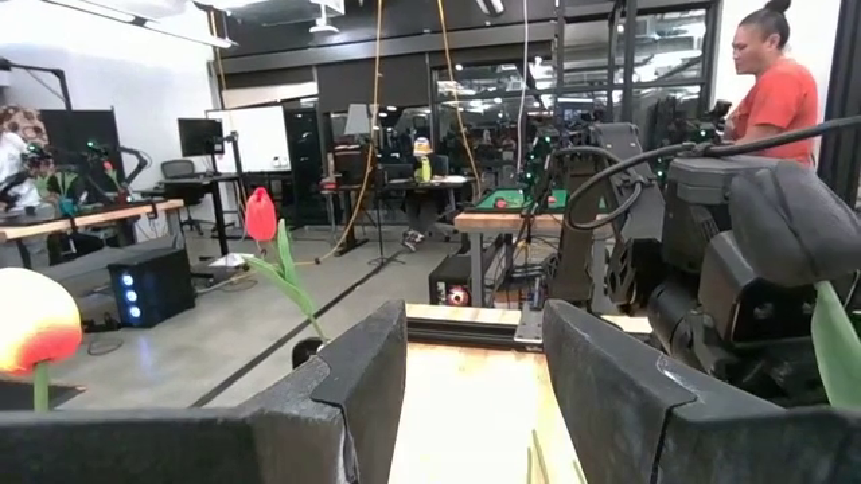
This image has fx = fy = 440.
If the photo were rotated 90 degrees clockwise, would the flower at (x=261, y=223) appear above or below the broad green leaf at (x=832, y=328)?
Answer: above
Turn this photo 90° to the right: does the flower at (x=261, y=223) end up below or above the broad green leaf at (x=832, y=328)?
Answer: above
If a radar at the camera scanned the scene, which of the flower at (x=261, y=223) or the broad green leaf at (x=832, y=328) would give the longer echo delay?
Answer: the flower
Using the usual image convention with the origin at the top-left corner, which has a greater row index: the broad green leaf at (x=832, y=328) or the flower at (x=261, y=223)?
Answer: the broad green leaf
